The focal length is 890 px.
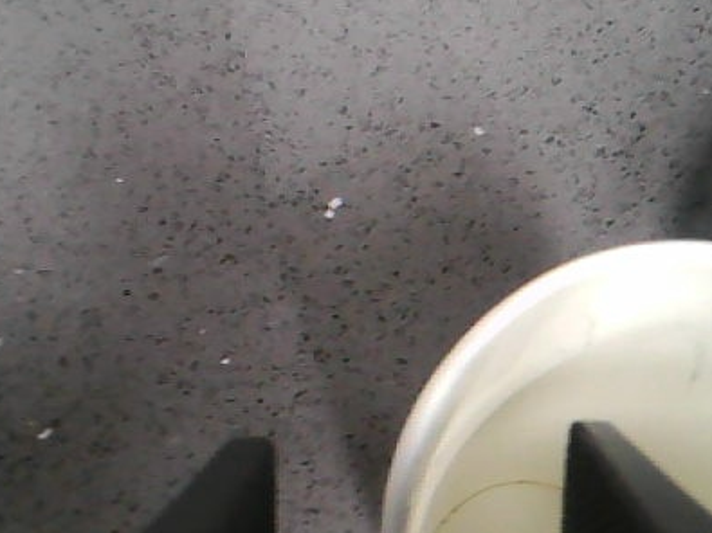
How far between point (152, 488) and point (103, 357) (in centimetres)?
4.0

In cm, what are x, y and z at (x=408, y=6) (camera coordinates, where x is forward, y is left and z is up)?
(30.9, -1.8, 9.1)

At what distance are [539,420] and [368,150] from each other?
12.8 cm

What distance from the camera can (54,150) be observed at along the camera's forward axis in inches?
11.15

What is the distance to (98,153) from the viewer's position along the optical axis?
0.283m

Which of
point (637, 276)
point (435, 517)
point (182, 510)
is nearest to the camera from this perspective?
point (182, 510)

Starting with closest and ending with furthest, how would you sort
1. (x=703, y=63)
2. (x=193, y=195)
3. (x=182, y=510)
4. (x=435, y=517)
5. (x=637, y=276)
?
(x=182, y=510), (x=637, y=276), (x=435, y=517), (x=193, y=195), (x=703, y=63)

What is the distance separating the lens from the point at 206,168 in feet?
0.925

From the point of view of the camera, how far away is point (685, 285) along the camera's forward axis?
0.440 ft

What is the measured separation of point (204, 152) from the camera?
28.4 cm

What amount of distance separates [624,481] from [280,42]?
0.234 m

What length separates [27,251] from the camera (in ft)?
0.884

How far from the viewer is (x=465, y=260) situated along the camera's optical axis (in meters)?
0.270

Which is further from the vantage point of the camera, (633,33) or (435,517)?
(633,33)

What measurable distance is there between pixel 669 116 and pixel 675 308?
17.2 cm

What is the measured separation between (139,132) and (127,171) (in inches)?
0.58

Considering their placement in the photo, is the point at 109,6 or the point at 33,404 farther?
the point at 109,6

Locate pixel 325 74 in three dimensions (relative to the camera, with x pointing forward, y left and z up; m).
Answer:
(0.297, 0.010, 0.064)

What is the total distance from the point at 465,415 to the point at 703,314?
4.1 centimetres

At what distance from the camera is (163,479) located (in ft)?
0.797

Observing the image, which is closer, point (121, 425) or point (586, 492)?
point (586, 492)

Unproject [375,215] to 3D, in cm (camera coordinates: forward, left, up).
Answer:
(27.6, -0.6, 1.6)

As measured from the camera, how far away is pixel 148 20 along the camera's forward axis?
0.999ft
